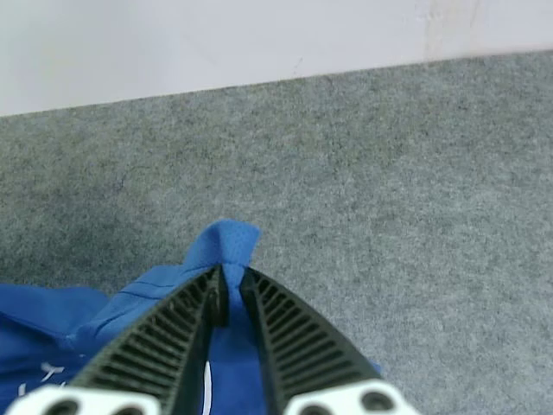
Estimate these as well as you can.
[request] How far away from the viewer does the spot at pixel 287,365 sit?
[reply] approx. 8.9 centimeters
[request] Length of the straight line joining the spot at pixel 40,278 and the spot at pixel 287,365?
[reply] approx. 31.3 centimeters
[request] For this image, is the spot at pixel 192,342 less than 18 centimeters away from the camera? Return a boolean.
[reply] true
